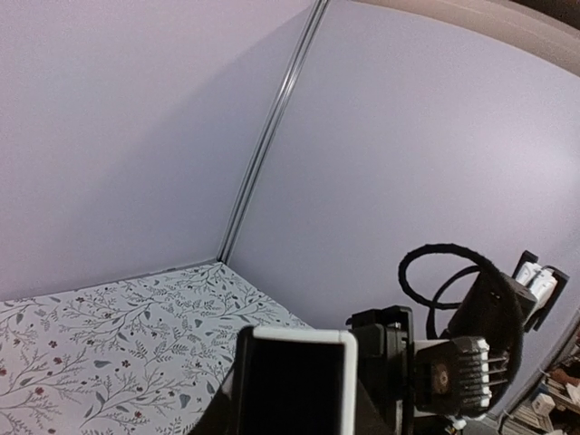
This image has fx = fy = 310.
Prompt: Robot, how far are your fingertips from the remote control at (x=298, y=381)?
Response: approximately 33mm

